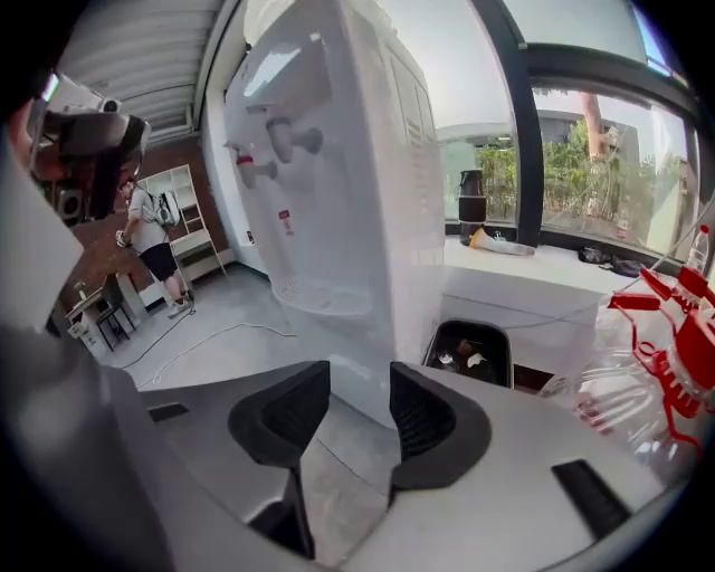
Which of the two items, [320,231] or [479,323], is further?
[479,323]

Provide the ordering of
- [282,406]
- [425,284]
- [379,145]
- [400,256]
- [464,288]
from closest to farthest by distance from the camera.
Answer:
1. [282,406]
2. [379,145]
3. [400,256]
4. [425,284]
5. [464,288]

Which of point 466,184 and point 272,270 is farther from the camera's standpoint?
point 466,184

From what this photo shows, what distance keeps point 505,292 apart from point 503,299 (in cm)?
2.2

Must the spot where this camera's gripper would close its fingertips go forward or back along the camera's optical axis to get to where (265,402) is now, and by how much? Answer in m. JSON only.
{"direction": "back", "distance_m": 0.053}

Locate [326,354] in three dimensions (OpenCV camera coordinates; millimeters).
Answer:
(-70, 158, 349)

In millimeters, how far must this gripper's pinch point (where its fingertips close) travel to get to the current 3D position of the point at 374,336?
118

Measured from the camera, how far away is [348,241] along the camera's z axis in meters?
0.19

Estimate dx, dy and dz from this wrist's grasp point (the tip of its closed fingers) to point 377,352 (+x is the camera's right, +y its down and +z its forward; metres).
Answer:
(0.033, 0.048, 0.127)

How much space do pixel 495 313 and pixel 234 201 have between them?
262.0 centimetres

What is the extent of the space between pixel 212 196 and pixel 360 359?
334.4cm

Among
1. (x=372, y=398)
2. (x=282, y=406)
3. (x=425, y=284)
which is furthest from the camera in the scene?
(x=372, y=398)

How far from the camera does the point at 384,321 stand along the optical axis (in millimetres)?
195

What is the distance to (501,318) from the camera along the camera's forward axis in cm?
36.2

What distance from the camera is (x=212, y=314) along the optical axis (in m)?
1.18

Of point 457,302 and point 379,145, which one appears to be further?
point 457,302

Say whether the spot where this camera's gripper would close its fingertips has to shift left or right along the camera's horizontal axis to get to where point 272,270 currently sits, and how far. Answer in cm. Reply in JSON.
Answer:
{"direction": "left", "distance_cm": 17.8}

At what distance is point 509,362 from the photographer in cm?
29.2

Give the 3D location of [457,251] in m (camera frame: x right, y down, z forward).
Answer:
(0.299, -0.093, 0.469)

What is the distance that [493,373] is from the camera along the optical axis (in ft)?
1.10

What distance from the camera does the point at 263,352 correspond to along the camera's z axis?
74.8cm

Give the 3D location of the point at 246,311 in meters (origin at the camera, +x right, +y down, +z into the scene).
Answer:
(-0.855, 0.218, 1.139)

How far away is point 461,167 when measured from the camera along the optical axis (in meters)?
0.51

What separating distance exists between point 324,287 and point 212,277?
10.023 feet

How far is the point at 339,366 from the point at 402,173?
0.36m

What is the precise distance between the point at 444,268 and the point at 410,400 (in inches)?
14.90

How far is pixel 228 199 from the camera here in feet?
5.54
